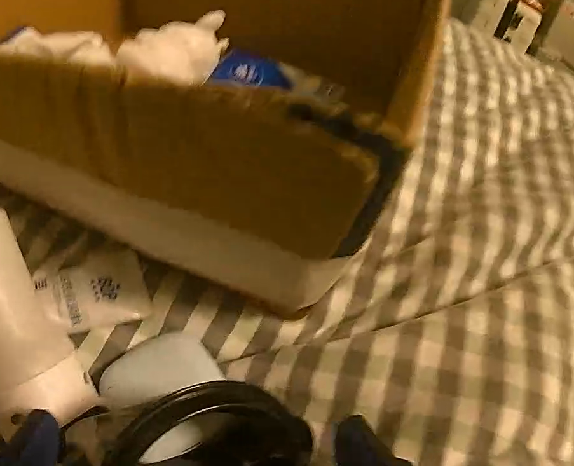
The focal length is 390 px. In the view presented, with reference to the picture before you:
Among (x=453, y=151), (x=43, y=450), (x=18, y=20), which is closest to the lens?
(x=43, y=450)

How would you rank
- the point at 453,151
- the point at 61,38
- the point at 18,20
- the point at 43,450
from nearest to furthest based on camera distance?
the point at 43,450, the point at 61,38, the point at 18,20, the point at 453,151

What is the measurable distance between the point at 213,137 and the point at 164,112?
1.3 cm

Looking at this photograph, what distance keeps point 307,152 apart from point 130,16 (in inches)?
10.93

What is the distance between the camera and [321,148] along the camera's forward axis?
82 millimetres

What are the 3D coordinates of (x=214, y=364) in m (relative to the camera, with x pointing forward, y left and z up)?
(0.150, 0.028, -0.053)

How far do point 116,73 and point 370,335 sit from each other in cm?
12.9

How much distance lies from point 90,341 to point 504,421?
0.17 m

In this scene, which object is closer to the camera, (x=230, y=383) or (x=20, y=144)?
(x=230, y=383)

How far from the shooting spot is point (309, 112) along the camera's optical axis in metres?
0.08

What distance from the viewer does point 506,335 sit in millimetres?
145

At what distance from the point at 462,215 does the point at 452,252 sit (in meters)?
0.03

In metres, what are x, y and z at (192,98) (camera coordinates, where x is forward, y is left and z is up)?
(0.082, 0.019, 0.030)

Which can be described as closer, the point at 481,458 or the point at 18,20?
the point at 481,458

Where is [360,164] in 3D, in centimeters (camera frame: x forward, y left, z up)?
(8.2, -1.6, 1.5)

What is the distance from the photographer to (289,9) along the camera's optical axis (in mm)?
237

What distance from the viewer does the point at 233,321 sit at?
6.59 inches

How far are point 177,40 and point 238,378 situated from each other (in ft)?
0.58

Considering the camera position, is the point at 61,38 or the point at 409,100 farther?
the point at 61,38

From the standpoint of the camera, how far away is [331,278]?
0.14 meters

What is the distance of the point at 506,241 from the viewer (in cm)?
18.9

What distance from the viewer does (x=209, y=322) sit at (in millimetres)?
165

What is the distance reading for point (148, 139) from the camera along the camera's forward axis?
9.7 cm
